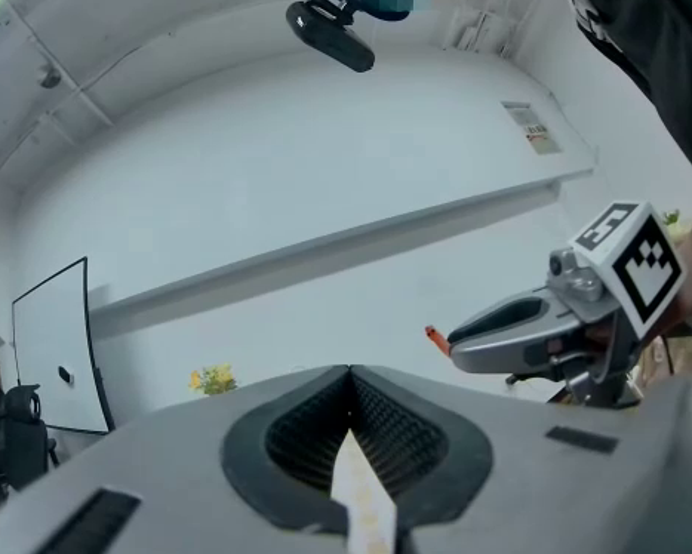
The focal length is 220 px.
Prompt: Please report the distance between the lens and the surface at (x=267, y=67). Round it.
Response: 1.15 metres or so.

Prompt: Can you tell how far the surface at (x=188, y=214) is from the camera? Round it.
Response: 0.97 metres.

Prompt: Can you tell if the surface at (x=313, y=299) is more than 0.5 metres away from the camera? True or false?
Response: true

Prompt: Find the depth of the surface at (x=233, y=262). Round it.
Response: About 0.96 metres from the camera.

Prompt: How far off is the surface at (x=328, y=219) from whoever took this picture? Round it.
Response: That's 1.00 metres.

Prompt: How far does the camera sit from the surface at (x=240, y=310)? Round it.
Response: It's 1.07 metres away.

